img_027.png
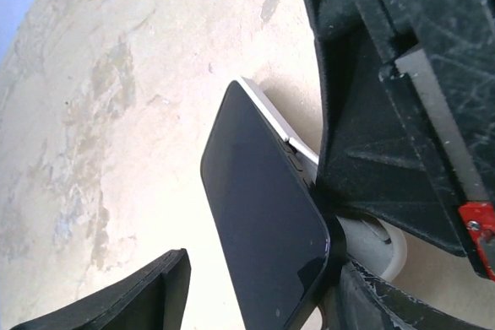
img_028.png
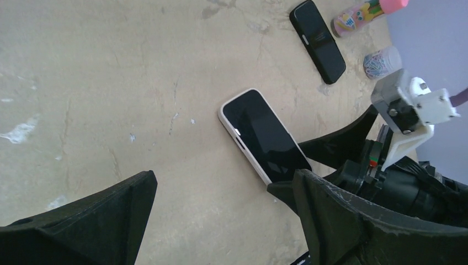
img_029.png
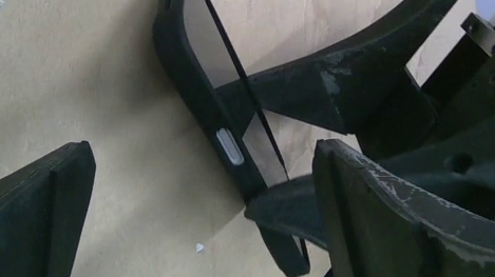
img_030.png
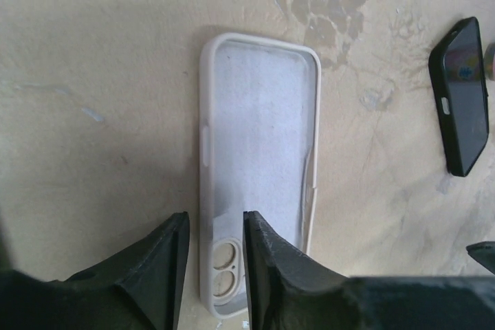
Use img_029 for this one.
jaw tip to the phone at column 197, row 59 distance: 1.6 inches
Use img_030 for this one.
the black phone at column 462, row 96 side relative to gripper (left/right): right
